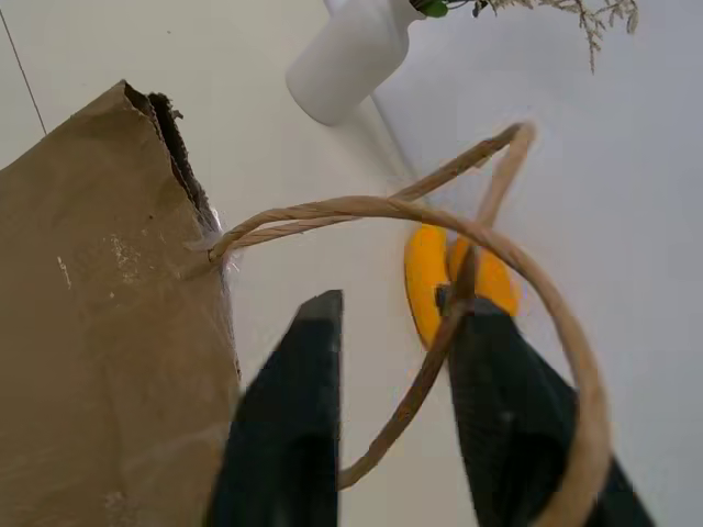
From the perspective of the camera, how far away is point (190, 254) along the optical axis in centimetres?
12.9

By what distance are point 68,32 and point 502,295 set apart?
477mm

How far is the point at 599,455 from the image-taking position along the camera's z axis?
0.060m

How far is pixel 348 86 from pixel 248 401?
416 mm

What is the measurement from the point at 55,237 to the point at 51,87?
174mm

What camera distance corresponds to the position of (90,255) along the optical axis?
0.463 ft

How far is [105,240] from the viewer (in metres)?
0.140

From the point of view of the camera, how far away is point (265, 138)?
0.395 meters

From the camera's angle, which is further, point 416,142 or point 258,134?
point 416,142

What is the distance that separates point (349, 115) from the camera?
53.2 cm

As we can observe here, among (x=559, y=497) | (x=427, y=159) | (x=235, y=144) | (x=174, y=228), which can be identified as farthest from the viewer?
(x=427, y=159)

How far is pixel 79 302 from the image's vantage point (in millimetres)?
141

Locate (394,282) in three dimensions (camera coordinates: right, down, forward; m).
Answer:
(0.050, 0.020, 0.447)

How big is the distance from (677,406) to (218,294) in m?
0.525

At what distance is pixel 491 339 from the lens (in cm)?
7.4

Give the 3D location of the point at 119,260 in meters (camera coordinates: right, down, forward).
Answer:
(-0.073, -0.001, 0.138)

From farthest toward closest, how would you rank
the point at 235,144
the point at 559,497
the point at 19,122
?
the point at 235,144 → the point at 19,122 → the point at 559,497

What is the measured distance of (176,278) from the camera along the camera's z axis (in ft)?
0.427

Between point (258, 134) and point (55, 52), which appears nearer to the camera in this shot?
point (55, 52)

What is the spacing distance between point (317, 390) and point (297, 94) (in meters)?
0.429

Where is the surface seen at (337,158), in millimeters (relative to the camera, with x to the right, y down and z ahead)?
(-9, -114, 471)

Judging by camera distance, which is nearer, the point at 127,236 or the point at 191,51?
the point at 127,236

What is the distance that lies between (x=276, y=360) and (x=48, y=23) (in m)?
0.327
